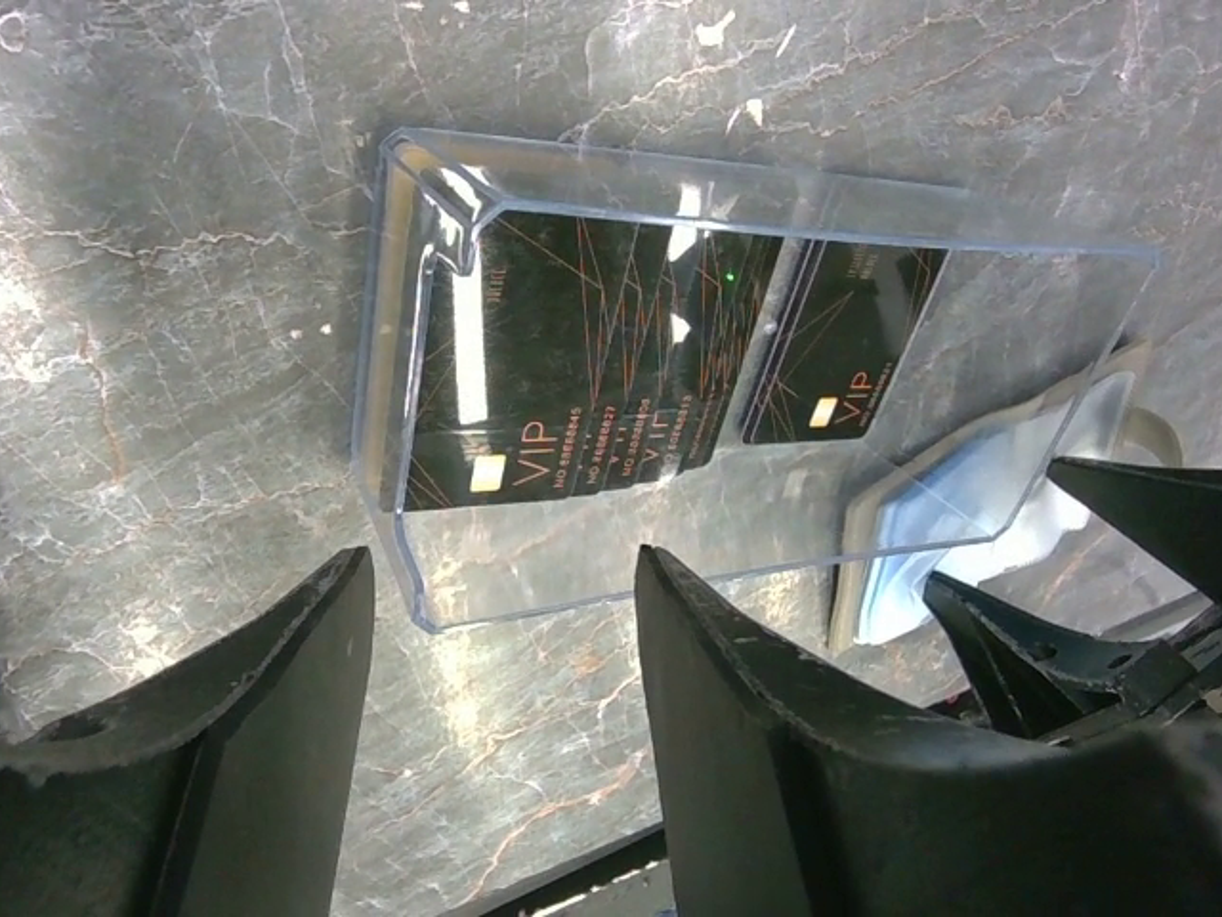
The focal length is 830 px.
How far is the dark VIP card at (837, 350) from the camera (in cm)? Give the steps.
Physical size ≈ 7.0 cm
Edges: (801, 442), (878, 247)
Size in the image = √((878 − 801)² + (442 − 247)²) = 210 px
Distance from the camera = focal length × physical size ÷ size in the image = 830 × 7.0 ÷ 210 = 27.7 cm
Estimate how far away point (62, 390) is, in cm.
18.3
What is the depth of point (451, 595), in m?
0.27
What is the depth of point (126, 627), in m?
0.22
